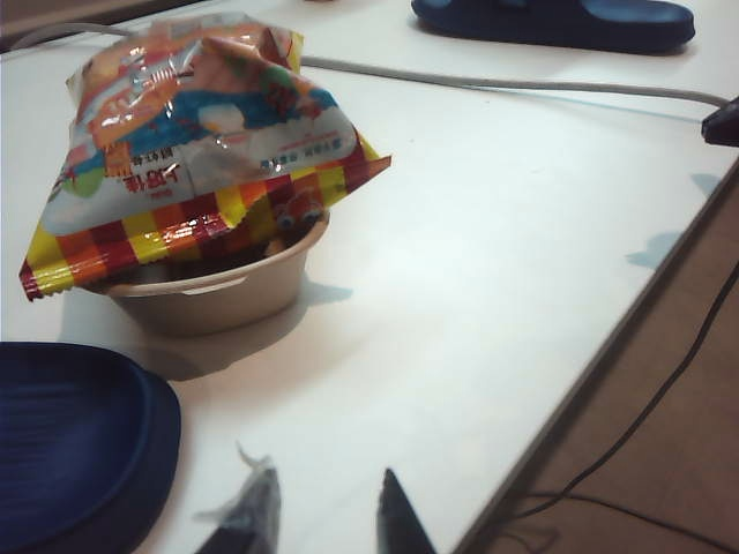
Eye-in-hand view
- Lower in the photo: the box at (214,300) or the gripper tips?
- the gripper tips
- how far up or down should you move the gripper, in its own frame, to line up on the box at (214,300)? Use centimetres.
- down 3.3 cm
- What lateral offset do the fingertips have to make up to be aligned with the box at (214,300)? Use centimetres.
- left 5.9 cm
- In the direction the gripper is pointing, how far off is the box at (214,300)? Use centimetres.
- approx. 11.8 cm
